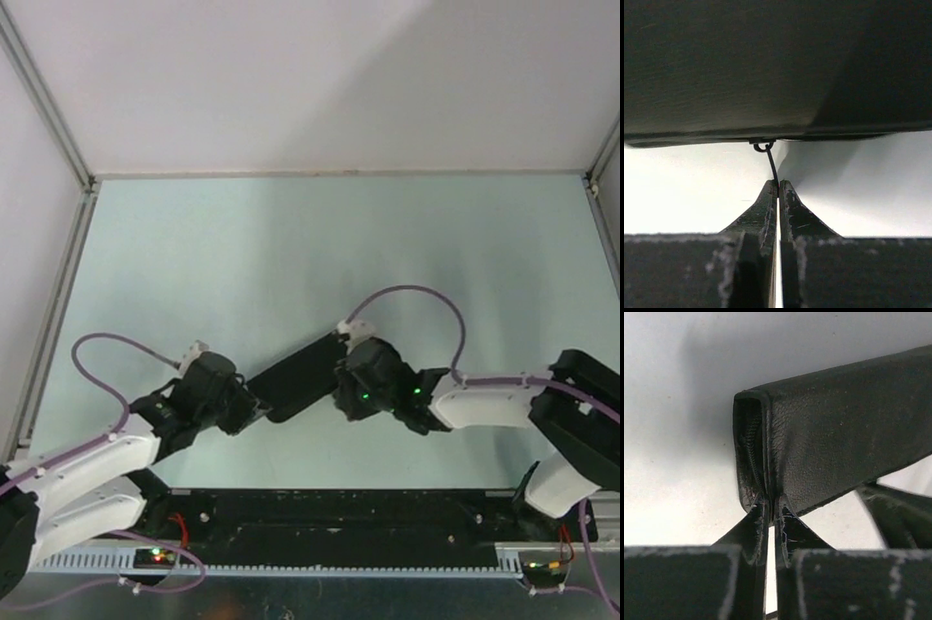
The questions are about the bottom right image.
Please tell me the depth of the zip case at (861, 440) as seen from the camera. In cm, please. Maybe 17.9 cm.
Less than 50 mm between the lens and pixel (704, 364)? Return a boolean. false
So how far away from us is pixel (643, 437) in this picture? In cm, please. I'd say 10.9 cm.
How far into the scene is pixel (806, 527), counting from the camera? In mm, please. Estimated at 96 mm.
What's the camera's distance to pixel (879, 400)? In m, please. Estimated at 0.171 m.
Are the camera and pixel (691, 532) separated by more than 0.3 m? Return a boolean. false
